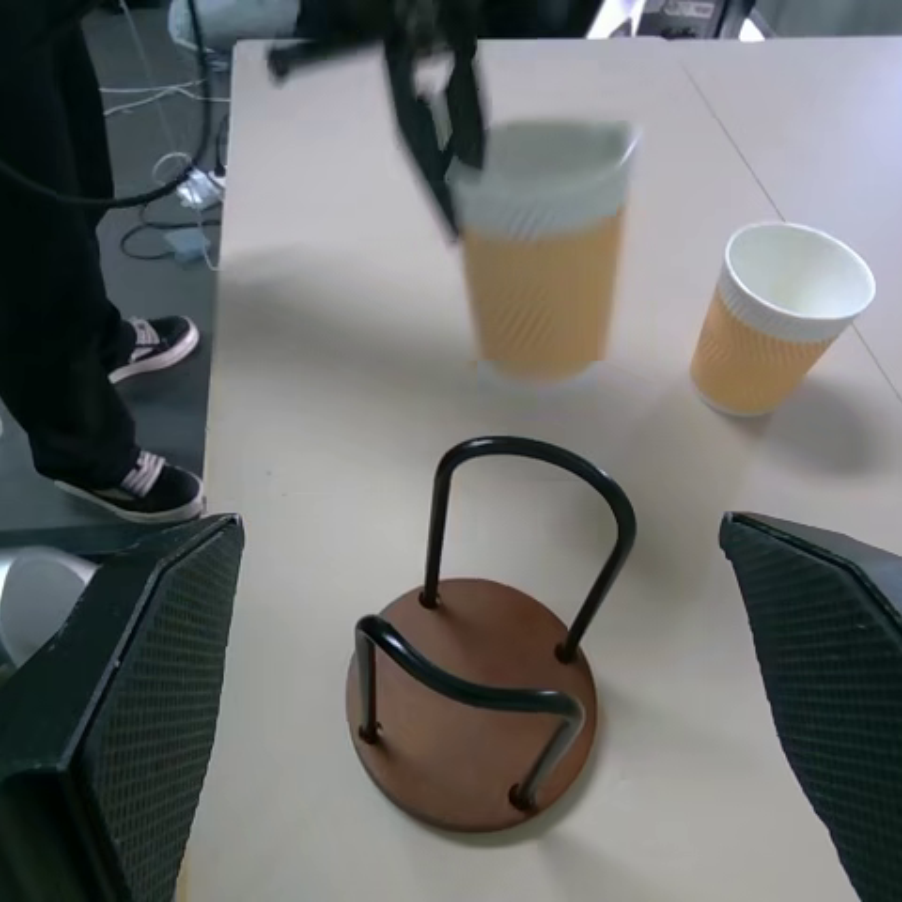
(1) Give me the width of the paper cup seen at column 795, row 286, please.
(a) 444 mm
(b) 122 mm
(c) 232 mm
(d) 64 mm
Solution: (d) 64 mm
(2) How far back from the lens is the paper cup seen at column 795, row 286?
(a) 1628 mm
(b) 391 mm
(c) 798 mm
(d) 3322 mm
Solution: (b) 391 mm
